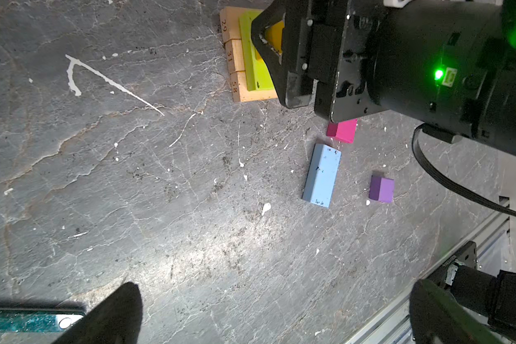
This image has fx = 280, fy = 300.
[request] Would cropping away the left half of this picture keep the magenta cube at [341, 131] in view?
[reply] yes
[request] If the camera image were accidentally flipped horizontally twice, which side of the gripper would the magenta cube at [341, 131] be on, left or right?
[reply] right
